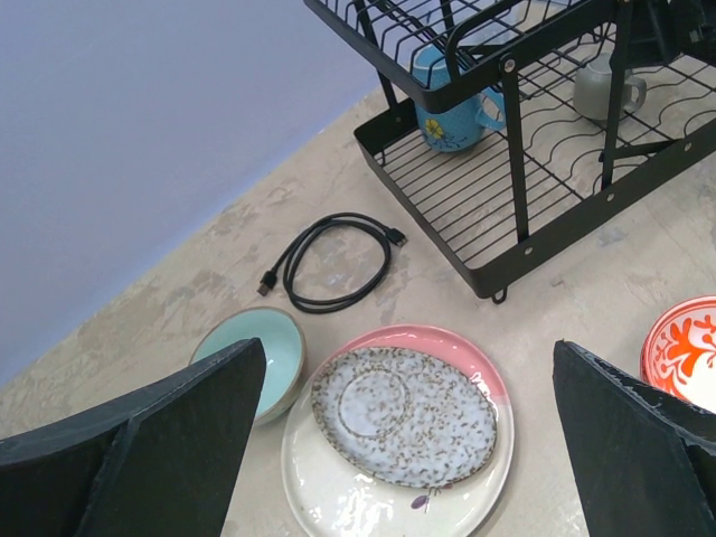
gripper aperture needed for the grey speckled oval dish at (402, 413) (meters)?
0.114 meters, roughly.
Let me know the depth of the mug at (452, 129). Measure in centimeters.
56.8 centimeters, roughly.
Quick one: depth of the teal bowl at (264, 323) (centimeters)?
I'd estimate 47.2 centimeters.
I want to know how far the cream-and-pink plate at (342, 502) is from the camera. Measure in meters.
The depth is 0.400 meters.
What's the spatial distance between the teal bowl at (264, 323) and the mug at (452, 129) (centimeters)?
I get 30.4 centimeters.
